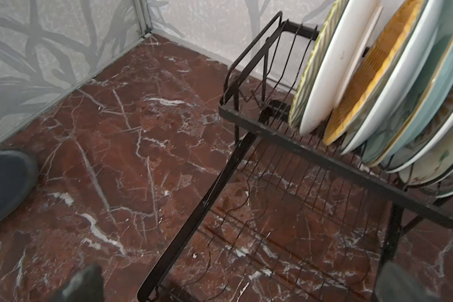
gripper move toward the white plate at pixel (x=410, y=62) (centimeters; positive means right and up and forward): [+13.1, +2.7, +14.6]
